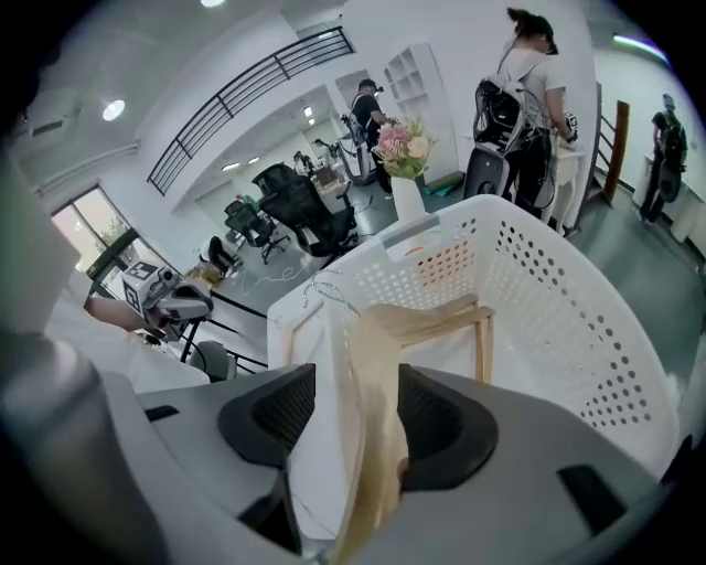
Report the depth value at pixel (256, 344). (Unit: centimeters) 169.7 cm
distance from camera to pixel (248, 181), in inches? 143.6 in
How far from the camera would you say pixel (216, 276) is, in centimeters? 353.0 cm
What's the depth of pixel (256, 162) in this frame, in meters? 3.378 m
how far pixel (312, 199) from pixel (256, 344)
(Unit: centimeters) 165.2 cm
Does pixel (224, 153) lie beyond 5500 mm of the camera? no
